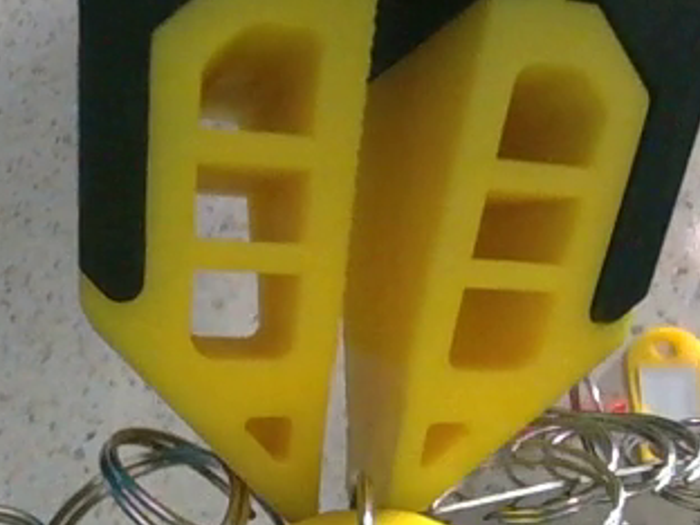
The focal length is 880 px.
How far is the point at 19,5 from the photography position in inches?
12.70

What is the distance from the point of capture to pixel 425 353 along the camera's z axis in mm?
92

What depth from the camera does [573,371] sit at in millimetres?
97

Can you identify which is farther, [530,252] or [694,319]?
[694,319]

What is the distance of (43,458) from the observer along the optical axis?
0.243m

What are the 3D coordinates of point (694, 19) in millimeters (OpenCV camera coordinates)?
(34, -24, 85)

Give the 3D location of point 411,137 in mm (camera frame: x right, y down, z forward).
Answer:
(7, -14, 97)

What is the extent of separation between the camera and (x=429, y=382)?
93 millimetres

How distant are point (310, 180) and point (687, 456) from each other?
158 millimetres

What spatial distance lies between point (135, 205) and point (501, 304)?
4.2 centimetres

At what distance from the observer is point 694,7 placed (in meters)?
0.085

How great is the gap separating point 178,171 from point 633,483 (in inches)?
6.24

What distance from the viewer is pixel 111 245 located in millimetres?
81

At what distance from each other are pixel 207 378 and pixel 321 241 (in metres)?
0.018

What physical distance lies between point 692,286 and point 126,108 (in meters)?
0.206

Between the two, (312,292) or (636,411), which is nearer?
(312,292)

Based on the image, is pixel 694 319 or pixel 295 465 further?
pixel 694 319

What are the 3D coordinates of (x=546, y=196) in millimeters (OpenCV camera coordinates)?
(20, -7, 89)

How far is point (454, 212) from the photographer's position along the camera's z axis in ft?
0.286

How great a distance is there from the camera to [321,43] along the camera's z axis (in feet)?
0.258
